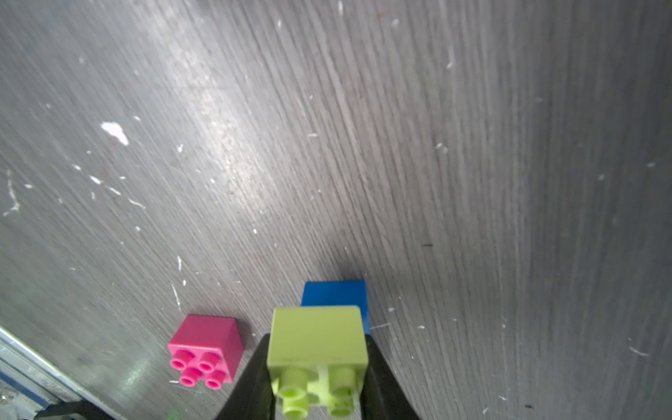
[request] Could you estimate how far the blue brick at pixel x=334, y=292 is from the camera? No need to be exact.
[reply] 118 millimetres.
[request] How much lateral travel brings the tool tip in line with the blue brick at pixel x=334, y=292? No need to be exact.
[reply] Right: 4 millimetres.
